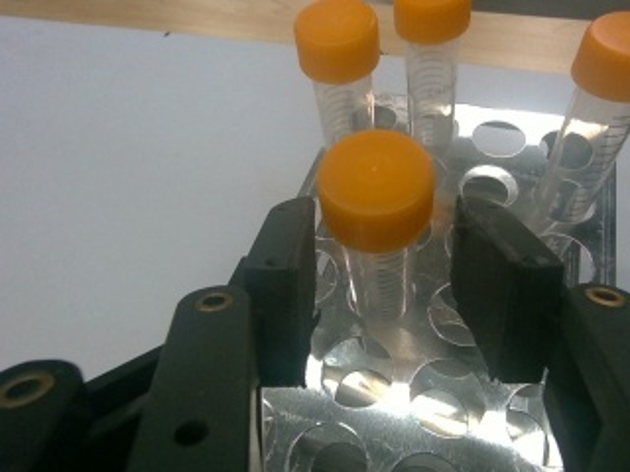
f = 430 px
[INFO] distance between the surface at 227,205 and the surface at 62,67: 21.8 cm
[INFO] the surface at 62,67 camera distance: 35.6 cm
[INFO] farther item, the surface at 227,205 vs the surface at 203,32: the surface at 203,32
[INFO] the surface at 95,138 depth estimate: 30.0 cm
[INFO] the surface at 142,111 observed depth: 30.9 cm
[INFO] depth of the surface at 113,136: 29.9 cm
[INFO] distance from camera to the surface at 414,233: 6.8 cm
